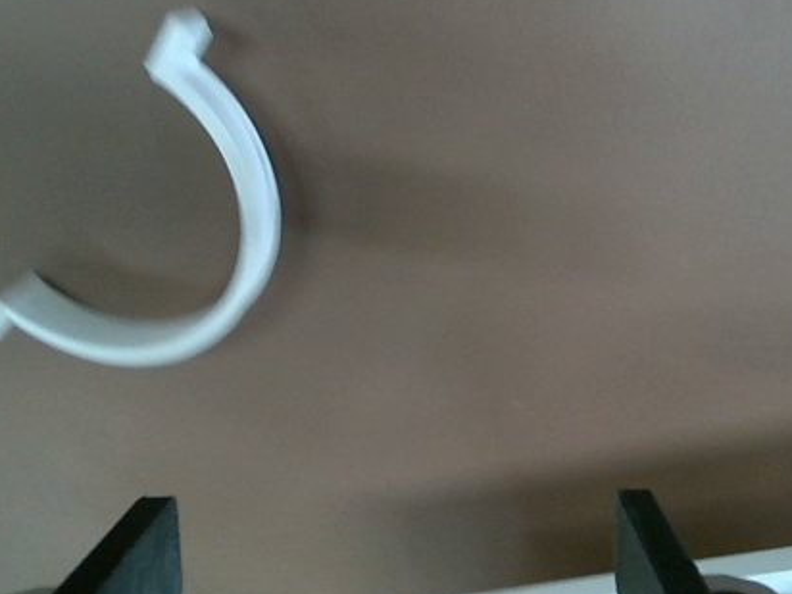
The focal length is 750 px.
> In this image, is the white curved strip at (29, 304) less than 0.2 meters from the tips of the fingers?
No.
